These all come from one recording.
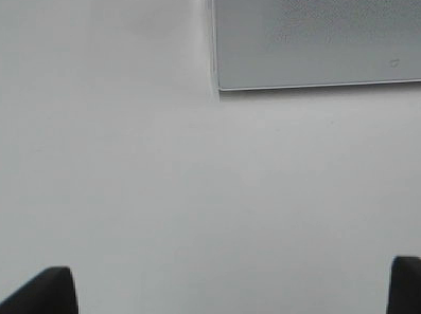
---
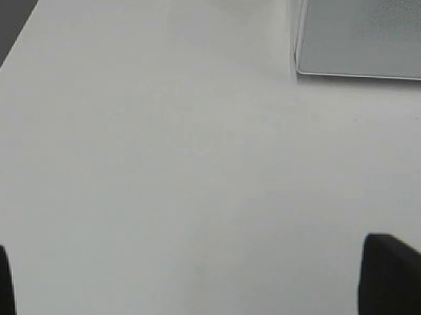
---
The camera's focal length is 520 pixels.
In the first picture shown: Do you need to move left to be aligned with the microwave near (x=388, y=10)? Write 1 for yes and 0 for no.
0
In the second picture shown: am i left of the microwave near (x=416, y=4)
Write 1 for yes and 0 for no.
1
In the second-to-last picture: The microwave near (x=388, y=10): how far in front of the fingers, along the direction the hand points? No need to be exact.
389 mm.
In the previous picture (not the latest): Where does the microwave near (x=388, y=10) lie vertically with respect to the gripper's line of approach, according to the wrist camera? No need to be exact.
41 mm up.
